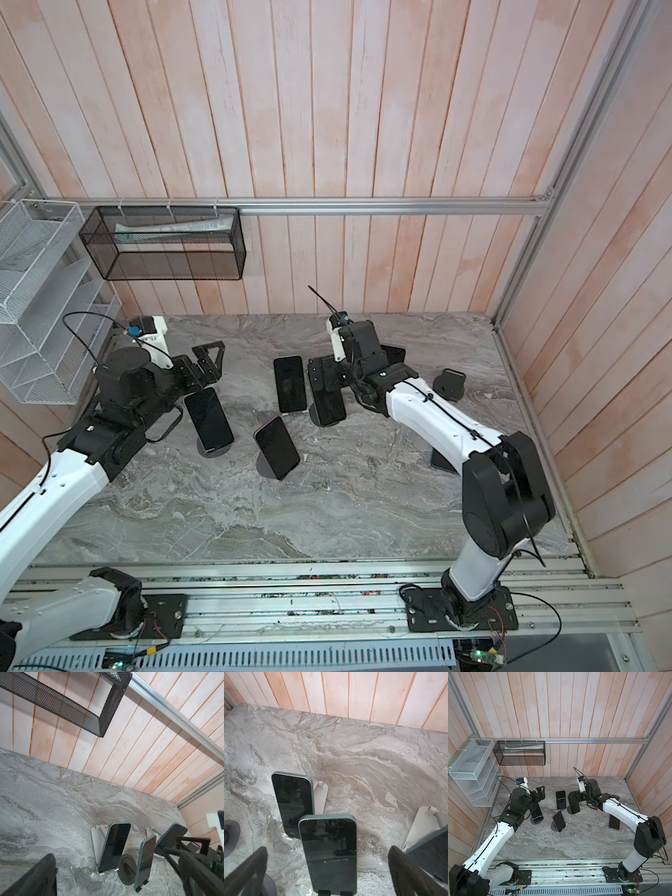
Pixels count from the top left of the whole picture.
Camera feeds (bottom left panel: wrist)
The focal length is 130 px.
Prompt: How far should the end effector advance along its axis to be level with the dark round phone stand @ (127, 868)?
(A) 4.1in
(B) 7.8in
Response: (B) 7.8in

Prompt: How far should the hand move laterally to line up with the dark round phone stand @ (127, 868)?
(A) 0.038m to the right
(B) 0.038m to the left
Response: (A) 0.038m to the right

